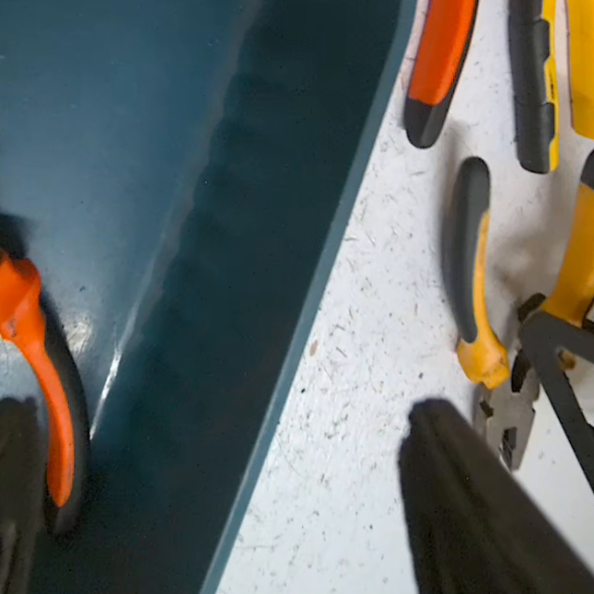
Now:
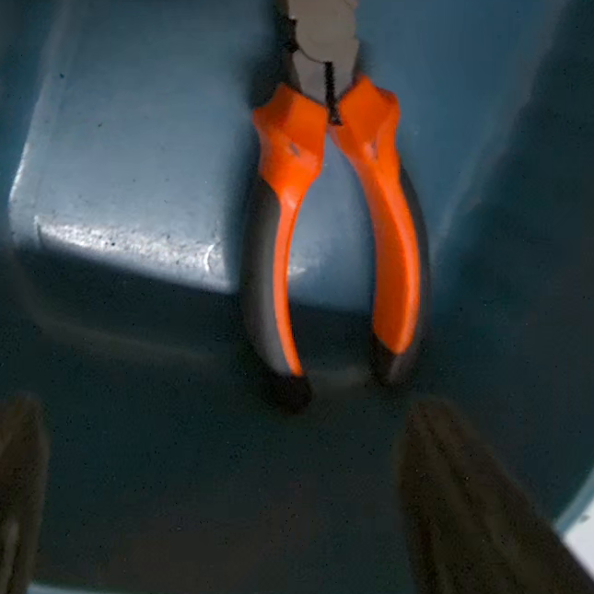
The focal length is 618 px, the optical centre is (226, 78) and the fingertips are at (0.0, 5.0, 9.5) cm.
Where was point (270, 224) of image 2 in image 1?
out of view
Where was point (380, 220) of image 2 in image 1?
[37, 382]
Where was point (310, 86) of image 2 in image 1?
out of view
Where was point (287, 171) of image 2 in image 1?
out of view
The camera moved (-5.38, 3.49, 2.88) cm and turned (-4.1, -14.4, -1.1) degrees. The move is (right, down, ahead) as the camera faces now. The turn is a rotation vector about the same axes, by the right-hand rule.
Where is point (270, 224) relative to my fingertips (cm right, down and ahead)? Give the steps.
In image 1: out of view, so can't triangulate
Depth ≈ 16.4 cm
Right of the camera ≈ 1.2 cm
Down from the camera ≈ 3.6 cm
Offset = (right, down, depth) - fingertips = (1.2, 3.6, 16.4) - (0.0, 5.0, 9.5) = (1.2, -1.4, 6.9) cm
Is that point where the fingertips would close? no
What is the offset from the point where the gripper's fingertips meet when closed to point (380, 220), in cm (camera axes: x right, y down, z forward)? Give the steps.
In image 1: (37, 382)
Lens distortion: small
Without the rotation = (37, 382) rotated by (4.1, 14.4, 1.1) degrees = (196, 315)
Shift in x = 196 - 380 = -184 px
Pixels from centre = 196 - 226 = -30 px
Depth = (focal length * move right - pixels from centre * move ahead) / shift = (618 * (-5.38) - (-30) * 2.88) / (-184) = (-3324.84 - (-86.4)) / (-184) = -3238.44 / (-184) = 17.6 cm
Right of the camera ≈ 4.4 cm
Down from the camera ≈ 3.8 cm
Offset = (right, down, depth) - fingertips = (4.4, 3.8, 17.6) - (0.0, 5.0, 9.5) = (4.4, -1.2, 8.1) cm
Is that point where the fingertips would close? no
